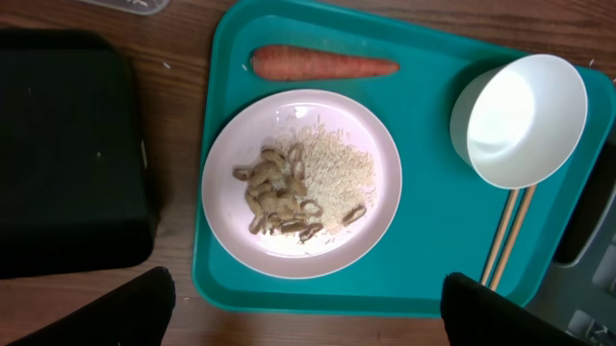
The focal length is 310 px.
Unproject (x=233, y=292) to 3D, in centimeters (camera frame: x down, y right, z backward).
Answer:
(12.7, -8.1, -33.4)

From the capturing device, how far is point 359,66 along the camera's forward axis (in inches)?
10.39

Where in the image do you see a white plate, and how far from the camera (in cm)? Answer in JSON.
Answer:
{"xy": [227, 214], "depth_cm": 29.7}

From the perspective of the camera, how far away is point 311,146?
11.29 inches

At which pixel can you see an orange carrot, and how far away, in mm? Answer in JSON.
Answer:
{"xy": [324, 63], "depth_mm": 254}

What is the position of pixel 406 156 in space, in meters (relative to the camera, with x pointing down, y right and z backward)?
(-0.018, 0.099, -0.318)

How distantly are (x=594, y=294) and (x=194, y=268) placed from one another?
1.400ft

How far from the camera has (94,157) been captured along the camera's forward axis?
26.9 cm

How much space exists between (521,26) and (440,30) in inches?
3.29

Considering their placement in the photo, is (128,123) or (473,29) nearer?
(128,123)

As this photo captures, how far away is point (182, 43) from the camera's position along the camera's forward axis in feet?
0.84

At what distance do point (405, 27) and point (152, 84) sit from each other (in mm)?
221

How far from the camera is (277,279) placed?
339 mm

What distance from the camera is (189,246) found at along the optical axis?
311mm

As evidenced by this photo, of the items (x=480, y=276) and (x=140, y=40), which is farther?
(x=480, y=276)

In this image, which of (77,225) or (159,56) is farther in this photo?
(77,225)

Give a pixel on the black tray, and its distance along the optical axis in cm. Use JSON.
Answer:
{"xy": [67, 163], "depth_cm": 26.7}

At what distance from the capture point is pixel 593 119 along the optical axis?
0.34 meters

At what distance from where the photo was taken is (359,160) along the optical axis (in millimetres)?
301

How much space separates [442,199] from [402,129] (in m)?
0.10
